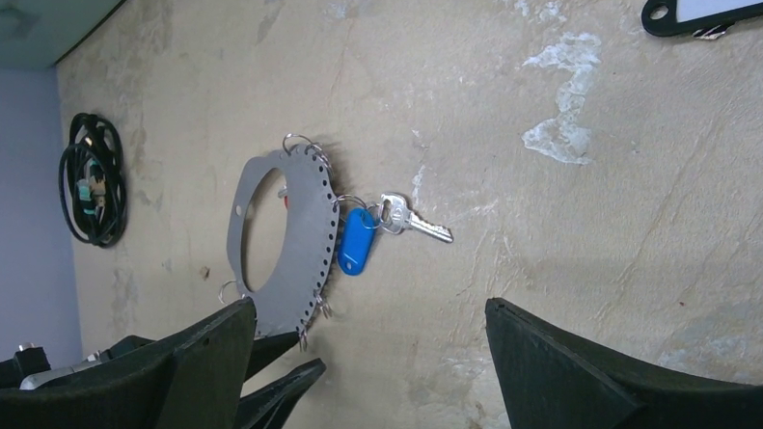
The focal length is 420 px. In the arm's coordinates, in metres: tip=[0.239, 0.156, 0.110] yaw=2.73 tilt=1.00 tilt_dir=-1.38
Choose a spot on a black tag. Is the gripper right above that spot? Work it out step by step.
Black tag: pixel (702, 9)
Going straight down, the gripper lands at: (492, 267)
Error right in the image ~ 0.086 m
Error up in the image ~ 0.106 m
Image right, in the arm's axes = (cos(yaw), sin(yaw)) = (cos(2.73), sin(2.73)) = (-0.916, 0.400)
Image up, in the arm's axes = (-sin(yaw), cos(yaw)) = (-0.400, -0.916)
Move = error right * image right + error up * image up = 0.086 * (-0.916, 0.400) + 0.106 * (-0.400, -0.916) = (-0.121, -0.063) m
New position = tip + move = (0.239, 0.156) + (-0.121, -0.063) = (0.118, 0.093) m
Length of the move = sqrt((-0.121)**2 + (-0.063)**2) = 0.136 m
Lined up (within 0.02 m)? 0.136 >= 0.02, so no
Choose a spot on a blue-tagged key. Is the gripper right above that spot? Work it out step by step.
Blue-tagged key: pixel (356, 243)
Going straight down, the gripper lands at: (492, 267)
Error right in the image ~ -0.091 m
Error up in the image ~ 0.007 m
Image right, in the arm's axes = (cos(yaw), sin(yaw)) = (cos(2.73), sin(2.73)) = (-0.916, 0.400)
Image up, in the arm's axes = (-sin(yaw), cos(yaw)) = (-0.400, -0.916)
Move = error right * image right + error up * image up = -0.091 * (-0.916, 0.400) + 0.007 * (-0.400, -0.916) = (0.081, -0.043) m
New position = tip + move = (0.239, 0.156) + (0.081, -0.043) = (0.320, 0.113) m
Length of the move = sqrt(0.081**2 + (-0.043)**2) = 0.092 m
Lined up (within 0.02 m)? 0.092 >= 0.02, so no
